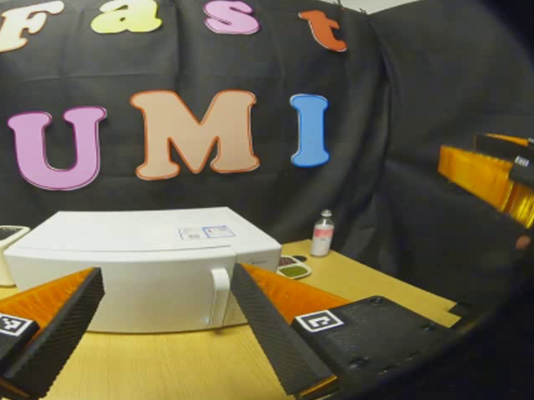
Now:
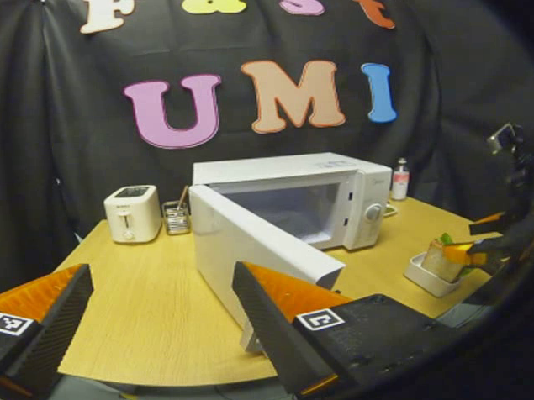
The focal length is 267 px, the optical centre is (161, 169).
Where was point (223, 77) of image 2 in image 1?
[109, 111]
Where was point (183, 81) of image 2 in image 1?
[66, 113]
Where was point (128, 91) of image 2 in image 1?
[11, 122]
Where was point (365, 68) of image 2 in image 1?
[295, 100]
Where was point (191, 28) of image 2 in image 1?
[90, 51]
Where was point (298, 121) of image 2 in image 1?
[195, 166]
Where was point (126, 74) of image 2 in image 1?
[14, 102]
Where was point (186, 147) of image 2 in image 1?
[64, 189]
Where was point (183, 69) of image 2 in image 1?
[70, 99]
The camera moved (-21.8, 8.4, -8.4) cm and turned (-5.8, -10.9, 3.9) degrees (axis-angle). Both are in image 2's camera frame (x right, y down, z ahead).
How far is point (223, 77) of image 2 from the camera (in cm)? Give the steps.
Same point in image 1: (109, 111)
Lens distortion: too large to triangulate
Depth by eye ~ 80.9 cm
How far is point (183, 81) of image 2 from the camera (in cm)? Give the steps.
Same point in image 1: (66, 113)
Lens distortion: too large to triangulate
Depth by eye ~ 82.8 cm
